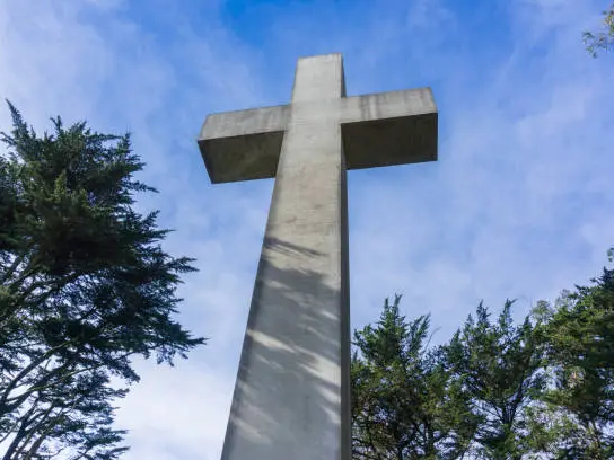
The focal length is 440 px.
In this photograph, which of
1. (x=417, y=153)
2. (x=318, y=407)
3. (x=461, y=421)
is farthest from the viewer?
(x=461, y=421)

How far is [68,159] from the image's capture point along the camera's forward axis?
11.5 meters

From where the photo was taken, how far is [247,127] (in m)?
4.70

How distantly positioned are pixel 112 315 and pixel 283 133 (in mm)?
9101

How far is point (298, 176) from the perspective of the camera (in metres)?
3.98

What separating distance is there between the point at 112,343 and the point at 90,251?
295 cm

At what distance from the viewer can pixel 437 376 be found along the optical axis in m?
17.4

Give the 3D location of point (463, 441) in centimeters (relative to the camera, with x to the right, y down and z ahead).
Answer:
(578, 783, 1616)

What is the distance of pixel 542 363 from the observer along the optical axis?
1777 centimetres

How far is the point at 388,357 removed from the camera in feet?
62.0

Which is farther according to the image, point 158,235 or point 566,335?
point 566,335

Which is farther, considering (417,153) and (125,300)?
(125,300)

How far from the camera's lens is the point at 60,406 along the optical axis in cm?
1413

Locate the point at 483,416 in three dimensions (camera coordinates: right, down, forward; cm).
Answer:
(677, 716, 1675)

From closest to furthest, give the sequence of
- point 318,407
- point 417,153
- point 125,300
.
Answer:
point 318,407 < point 417,153 < point 125,300

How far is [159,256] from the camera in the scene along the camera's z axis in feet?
39.6

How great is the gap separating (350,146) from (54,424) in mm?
15266

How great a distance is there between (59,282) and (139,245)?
2046mm

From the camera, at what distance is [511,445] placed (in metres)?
15.2

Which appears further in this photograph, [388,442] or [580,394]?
[388,442]

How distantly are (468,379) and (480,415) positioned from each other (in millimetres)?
1878

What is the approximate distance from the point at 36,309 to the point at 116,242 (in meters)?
3.14

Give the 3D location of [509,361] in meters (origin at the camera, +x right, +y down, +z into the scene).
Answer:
(8.46, 5.49, 18.25)
